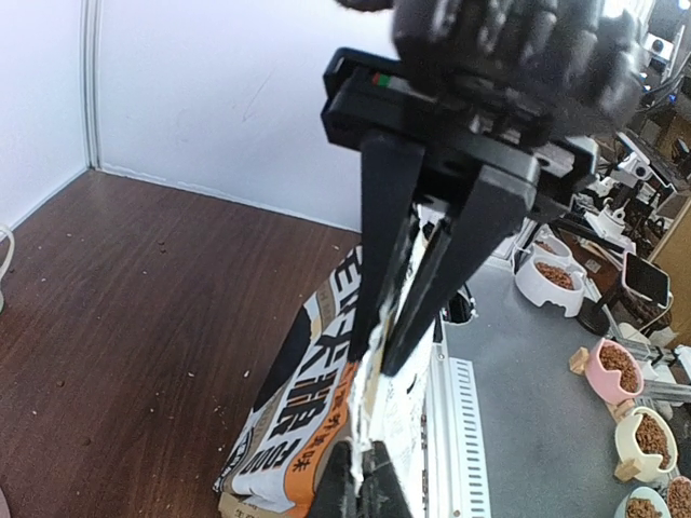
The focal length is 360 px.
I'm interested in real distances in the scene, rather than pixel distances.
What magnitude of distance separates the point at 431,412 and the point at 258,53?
652 mm

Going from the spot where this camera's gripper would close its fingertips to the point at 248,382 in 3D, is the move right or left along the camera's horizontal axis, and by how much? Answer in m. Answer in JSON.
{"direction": "left", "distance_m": 0.129}

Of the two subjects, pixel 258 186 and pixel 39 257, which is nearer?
pixel 39 257

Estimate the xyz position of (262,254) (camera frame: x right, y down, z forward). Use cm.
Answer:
(-15.4, -2.7, 59.2)

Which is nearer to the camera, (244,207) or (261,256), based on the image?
(261,256)

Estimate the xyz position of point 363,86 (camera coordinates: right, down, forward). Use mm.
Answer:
(3, -61, 111)

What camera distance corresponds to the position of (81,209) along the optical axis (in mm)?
550

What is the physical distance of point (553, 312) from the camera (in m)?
0.675

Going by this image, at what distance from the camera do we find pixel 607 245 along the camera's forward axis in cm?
109.2

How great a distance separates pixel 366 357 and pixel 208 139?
70.4 cm

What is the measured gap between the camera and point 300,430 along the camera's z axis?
15.9 cm

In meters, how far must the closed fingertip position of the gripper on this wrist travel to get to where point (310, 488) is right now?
0.040

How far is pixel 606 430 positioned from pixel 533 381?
165 mm

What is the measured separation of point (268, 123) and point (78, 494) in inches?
25.95

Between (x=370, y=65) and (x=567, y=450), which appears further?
(x=567, y=450)

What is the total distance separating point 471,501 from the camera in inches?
13.85

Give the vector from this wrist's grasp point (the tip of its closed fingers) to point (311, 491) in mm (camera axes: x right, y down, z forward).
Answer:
(-17, 27, 22)

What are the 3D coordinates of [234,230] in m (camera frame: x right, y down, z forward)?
(-0.213, -0.071, 0.619)

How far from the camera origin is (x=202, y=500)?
11.38 inches

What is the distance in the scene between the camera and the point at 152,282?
0.480 m

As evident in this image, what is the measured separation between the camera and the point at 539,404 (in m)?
0.485

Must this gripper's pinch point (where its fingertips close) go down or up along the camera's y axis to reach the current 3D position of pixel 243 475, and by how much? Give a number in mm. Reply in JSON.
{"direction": "down", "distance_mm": 49}

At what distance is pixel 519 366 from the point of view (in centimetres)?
53.9

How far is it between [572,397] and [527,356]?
0.359ft

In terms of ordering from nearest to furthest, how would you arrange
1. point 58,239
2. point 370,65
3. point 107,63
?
point 370,65 → point 58,239 → point 107,63

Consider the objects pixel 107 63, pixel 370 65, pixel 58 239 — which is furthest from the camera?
pixel 107 63

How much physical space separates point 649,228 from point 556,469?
13.232ft
